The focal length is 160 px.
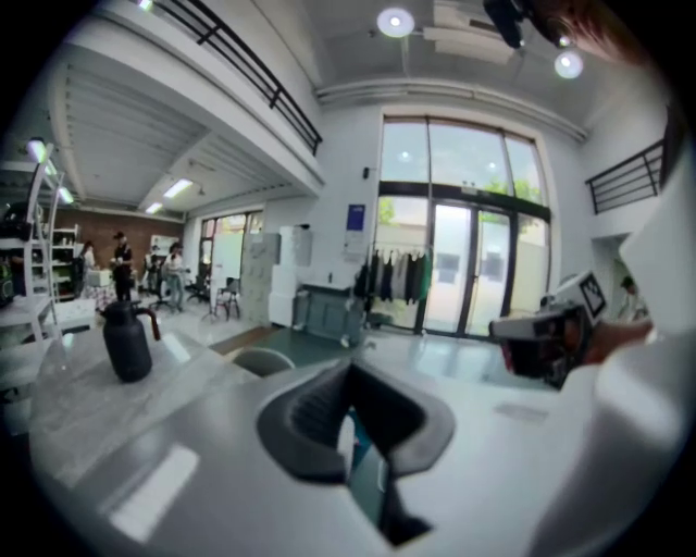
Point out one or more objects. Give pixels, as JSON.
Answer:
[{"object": "kettle", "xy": [127, 339]}]

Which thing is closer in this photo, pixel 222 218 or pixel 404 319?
pixel 404 319

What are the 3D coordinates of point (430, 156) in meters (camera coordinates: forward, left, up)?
(2.470, -1.518, 2.351)

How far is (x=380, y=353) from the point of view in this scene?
202.9cm

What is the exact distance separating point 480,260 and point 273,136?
358.4cm

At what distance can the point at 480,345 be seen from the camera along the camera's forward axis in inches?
89.66

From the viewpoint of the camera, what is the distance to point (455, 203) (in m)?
2.445

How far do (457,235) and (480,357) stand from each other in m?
1.995

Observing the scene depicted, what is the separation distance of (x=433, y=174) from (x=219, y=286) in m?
5.259

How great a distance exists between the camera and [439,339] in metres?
2.515

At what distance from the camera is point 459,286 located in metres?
2.515

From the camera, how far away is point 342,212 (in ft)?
8.853

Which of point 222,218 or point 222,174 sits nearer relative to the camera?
point 222,174

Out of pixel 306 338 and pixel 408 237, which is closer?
pixel 306 338

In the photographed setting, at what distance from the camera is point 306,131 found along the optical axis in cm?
230.4

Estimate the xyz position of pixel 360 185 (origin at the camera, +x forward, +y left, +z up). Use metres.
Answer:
(2.584, -0.188, 1.637)

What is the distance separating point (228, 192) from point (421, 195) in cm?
415.0

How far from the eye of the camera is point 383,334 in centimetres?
265.4
